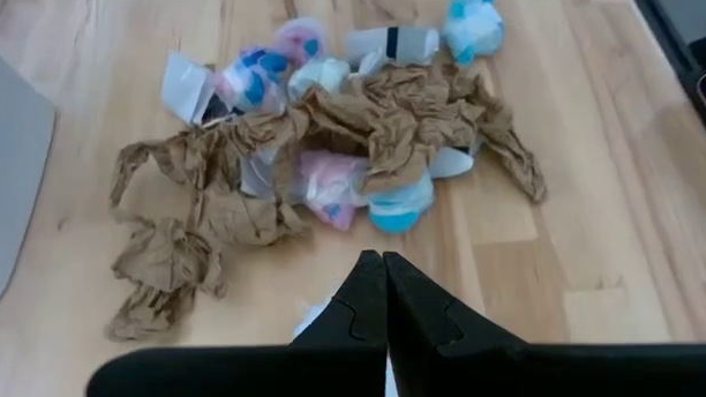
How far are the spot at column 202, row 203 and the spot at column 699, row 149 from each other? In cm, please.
Just about 34 cm.
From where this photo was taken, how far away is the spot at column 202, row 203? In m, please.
Looks like 0.22 m.
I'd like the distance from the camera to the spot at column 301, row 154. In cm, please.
Roughly 23 cm.
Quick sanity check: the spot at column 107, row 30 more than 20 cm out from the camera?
Yes.
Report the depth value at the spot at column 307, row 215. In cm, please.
The depth is 25 cm.
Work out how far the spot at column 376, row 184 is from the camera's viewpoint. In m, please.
Its depth is about 0.20 m.
